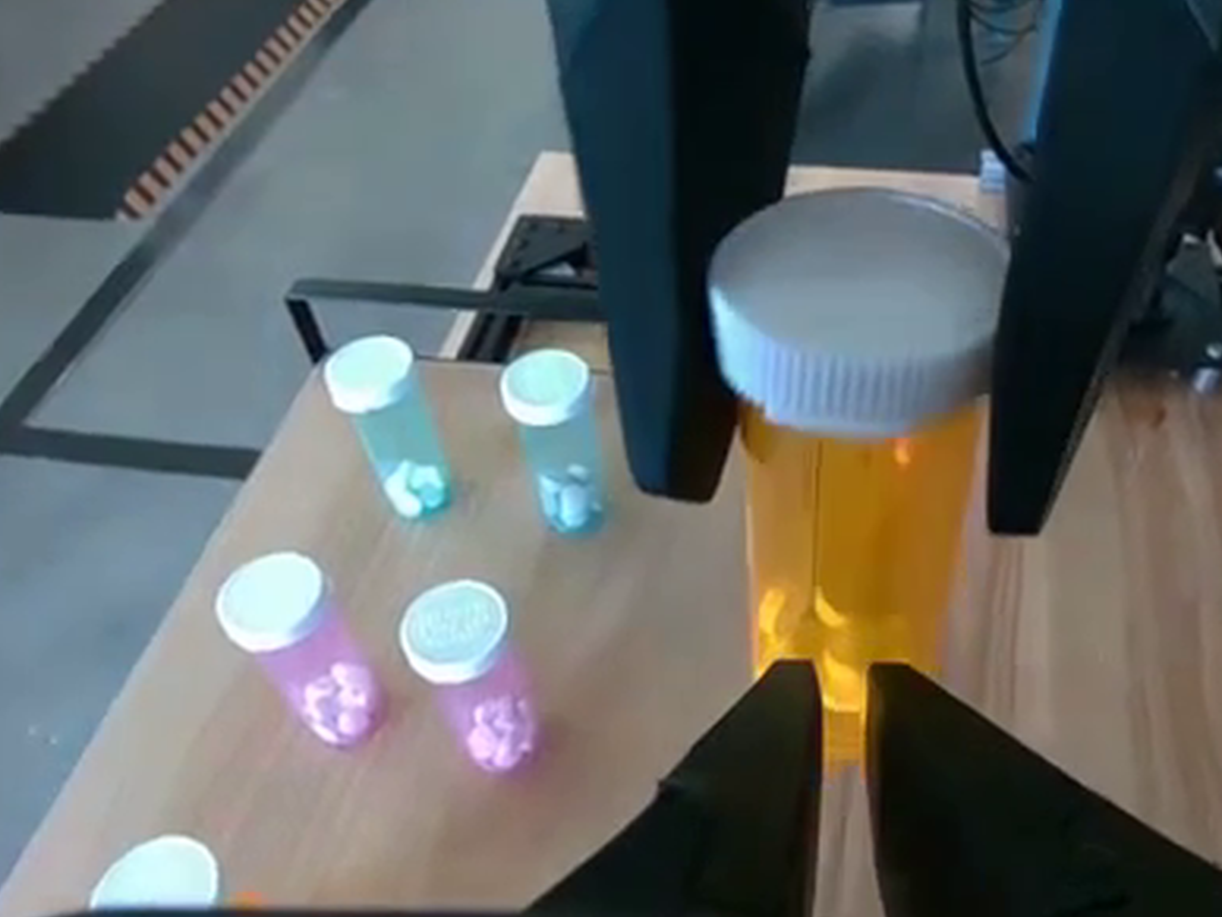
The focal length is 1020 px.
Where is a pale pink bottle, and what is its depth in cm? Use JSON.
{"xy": [272, 606], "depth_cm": 25.7}
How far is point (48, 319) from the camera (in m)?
1.944
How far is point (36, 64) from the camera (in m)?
2.545
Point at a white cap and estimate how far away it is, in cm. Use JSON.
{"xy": [861, 269], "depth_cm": 9.9}
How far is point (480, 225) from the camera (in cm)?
210.6
